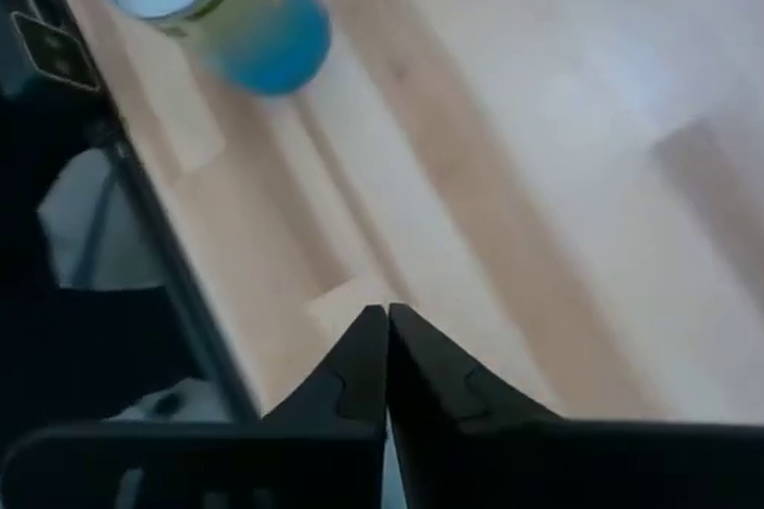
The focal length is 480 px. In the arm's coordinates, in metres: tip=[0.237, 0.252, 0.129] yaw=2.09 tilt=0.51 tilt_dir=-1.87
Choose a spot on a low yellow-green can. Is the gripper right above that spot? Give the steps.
Low yellow-green can: at (248, 20)
Spot straight below the gripper: (464, 282)
Gap right in the image ≈ -0.080 m
Gap up in the image ≈ 0.114 m
Image right, in the arm's axes = (cos(yaw), sin(yaw)) = (cos(2.09), sin(2.09)) = (-0.496, 0.868)
Image up, in the arm's axes = (-sin(yaw), cos(yaw)) = (-0.868, -0.496)
Move = gap right · image right + gap up · image up = -0.080 · (-0.496, 0.868) + 0.114 · (-0.868, -0.496) = (-0.059, -0.126) m
Target = tip + move = (0.237, 0.252) + (-0.059, -0.126) = (0.178, 0.126) m
Distance to move = √((-0.059)² + (-0.126)²) = 0.139 m
Lined up (within 0.02 m)? 0.139 ≥ 0.02, so no
